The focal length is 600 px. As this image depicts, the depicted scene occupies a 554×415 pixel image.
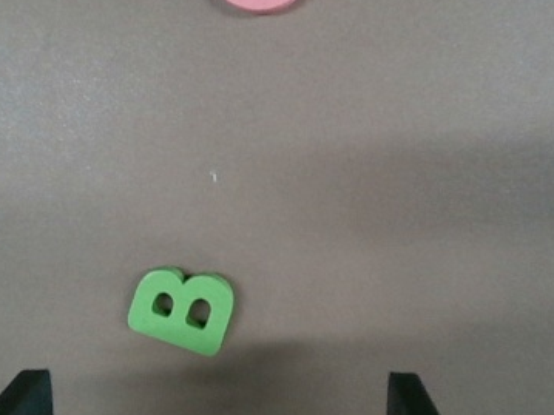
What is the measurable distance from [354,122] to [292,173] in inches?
1.02

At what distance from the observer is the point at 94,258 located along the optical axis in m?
0.200

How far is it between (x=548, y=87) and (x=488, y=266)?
61 millimetres

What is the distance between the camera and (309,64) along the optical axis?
0.630 feet

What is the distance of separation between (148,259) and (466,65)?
0.121m

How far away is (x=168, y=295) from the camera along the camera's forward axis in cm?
19.8

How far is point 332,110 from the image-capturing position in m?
0.193

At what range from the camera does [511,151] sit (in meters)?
0.194

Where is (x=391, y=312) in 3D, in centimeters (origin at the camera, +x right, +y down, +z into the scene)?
(3.8, 3.5, 20.0)

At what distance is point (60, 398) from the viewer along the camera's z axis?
205 millimetres

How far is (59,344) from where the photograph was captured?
20.3cm

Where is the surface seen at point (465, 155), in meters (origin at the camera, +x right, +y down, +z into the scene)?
(0.061, -0.017, 0.195)

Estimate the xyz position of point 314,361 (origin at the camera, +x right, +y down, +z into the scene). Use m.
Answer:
(0.012, 0.051, 0.202)

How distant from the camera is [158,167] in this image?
0.643 feet

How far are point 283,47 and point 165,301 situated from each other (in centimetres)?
9.2

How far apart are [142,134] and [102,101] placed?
1.7 centimetres

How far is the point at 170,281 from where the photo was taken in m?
0.192

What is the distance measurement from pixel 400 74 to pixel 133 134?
89 mm
